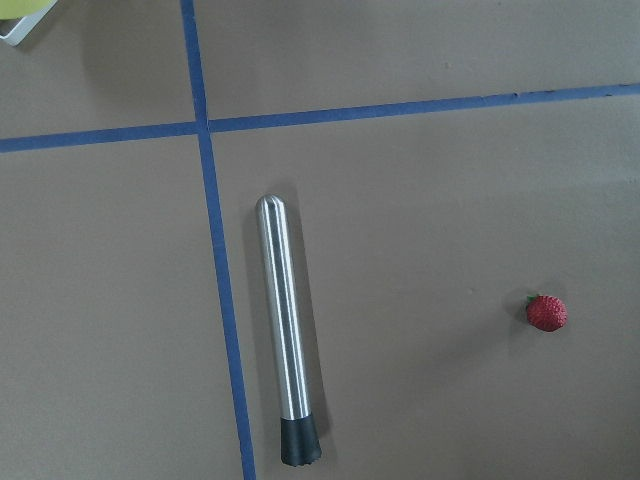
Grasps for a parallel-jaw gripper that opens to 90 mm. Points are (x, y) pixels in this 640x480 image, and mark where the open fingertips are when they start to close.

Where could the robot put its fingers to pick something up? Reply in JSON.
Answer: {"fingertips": [[531, 339], [547, 282]]}

